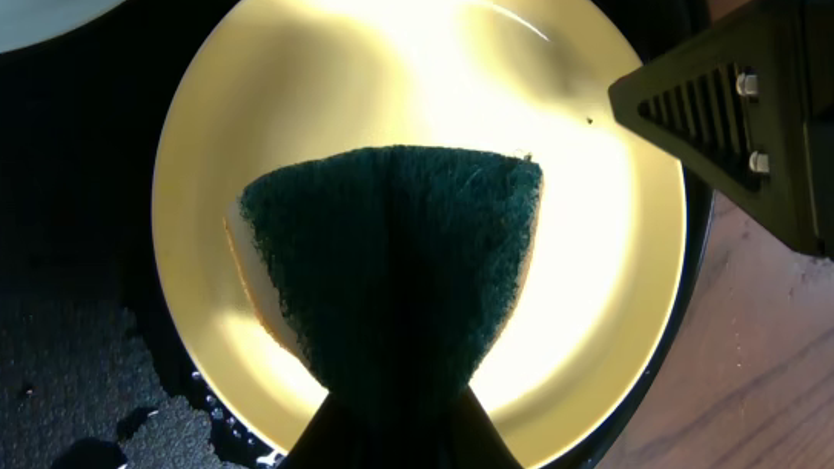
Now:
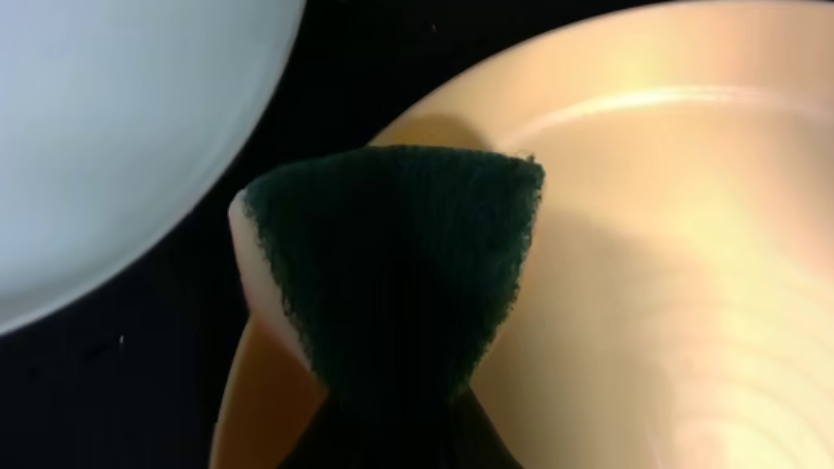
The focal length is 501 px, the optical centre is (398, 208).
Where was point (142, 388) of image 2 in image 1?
[63, 126]
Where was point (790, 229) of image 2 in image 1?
[482, 75]
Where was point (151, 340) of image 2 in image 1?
[71, 94]
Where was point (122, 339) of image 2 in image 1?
[44, 90]
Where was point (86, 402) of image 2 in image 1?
[14, 133]
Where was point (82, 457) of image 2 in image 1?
[12, 171]
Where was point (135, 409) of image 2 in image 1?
[59, 141]
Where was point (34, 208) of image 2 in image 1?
out of view
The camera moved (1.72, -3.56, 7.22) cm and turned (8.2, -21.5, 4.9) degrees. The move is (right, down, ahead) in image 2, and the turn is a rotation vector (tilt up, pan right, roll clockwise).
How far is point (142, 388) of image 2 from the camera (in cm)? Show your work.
In image 1: (63, 126)
Lens distortion: small
Without the rotation = (63, 126) rotated by (-8.2, 21.5, -4.9) degrees = (289, 223)
Disparity in y = 223 − 388 = -165 px
Pixels from centre = 223 − 208 = 15 px
Depth = (focal length × move down − pixels from centre × move ahead) / disparity = (501 × (-3.56) − 15 × 7.22) / (-165) = (-1783.56 − 108.3) / (-165) = -1891.86 / (-165) = 11.5 cm
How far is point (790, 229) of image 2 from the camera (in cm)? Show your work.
In image 1: (482, 75)
Lens distortion: small
Without the rotation = (482, 75) rotated by (-8.2, 21.5, -4.9) degrees = (682, 121)
Disparity in x = 682 − 790 = -108 px
Pixels from centre = 682 − 398 = 284 px
Depth = (focal length × move right − pixels from centre × move ahead) / disparity = (501 × 1.72 − 284 × 7.22) / (-108) = (861.72 − 2050.48) / (-108) = -1188.76 / (-108) = 11.0 cm
